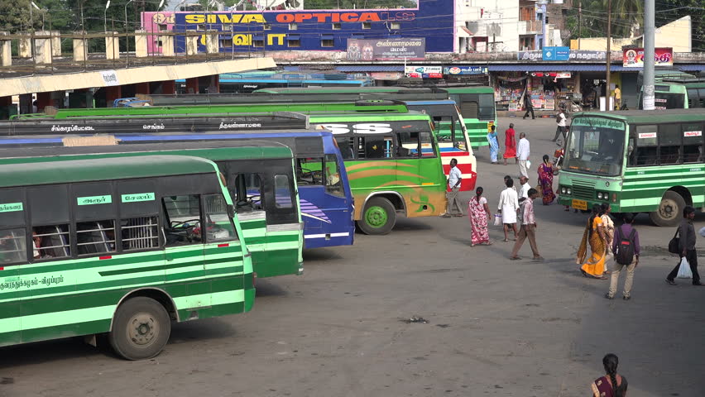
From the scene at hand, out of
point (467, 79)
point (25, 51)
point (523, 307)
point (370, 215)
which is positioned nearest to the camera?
point (523, 307)

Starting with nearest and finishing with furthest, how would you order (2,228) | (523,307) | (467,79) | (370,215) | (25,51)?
(2,228), (523,307), (370,215), (25,51), (467,79)

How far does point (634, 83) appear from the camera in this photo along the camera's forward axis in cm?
5981

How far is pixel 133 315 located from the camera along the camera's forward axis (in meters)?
10.8

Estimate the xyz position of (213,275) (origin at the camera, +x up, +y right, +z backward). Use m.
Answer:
(-0.95, -1.72, -11.31)

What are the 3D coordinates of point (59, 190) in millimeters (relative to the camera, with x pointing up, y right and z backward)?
(90, -3348, -10422)

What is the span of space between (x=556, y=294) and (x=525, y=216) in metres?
2.72

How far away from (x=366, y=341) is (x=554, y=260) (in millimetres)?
7113

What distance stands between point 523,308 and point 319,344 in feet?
12.0

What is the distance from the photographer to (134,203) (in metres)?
10.8

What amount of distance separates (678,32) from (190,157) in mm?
63776

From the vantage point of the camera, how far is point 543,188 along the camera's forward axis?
25.1 metres

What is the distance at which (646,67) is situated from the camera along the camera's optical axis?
25875 millimetres

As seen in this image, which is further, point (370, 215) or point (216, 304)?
point (370, 215)

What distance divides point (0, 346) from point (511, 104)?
52.6 m

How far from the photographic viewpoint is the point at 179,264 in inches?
436

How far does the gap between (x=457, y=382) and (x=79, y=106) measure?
2523 centimetres

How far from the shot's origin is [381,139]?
20531 mm

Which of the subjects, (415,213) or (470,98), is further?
(470,98)

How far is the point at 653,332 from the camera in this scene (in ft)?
40.0

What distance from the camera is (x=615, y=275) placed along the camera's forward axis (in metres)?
14.1

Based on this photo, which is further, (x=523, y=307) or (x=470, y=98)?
(x=470, y=98)

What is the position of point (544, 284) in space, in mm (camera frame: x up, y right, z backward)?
(-1460, 3280, -15523)
